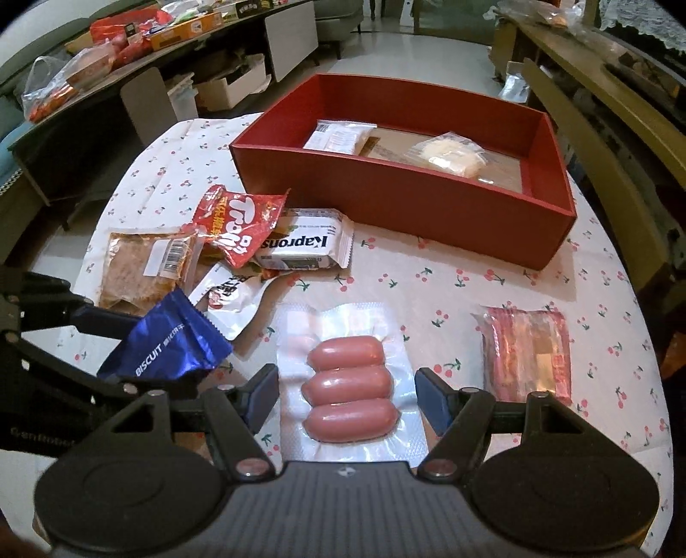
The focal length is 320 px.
Calculate the distance from the pink wafer pack seen at column 527, row 351 to the red box seen at column 398, row 206. -> 0.144 metres
How far are the spot at pixel column 275, row 71 and the spot at pixel column 278, row 194 from each other? -> 0.971 metres
What's the depth to the red box seen at column 398, row 206? -> 0.241 metres
how about the pink wafer pack seen at column 527, row 351, is it farther than 0.43 metres from the camera
Return a boolean. -> False
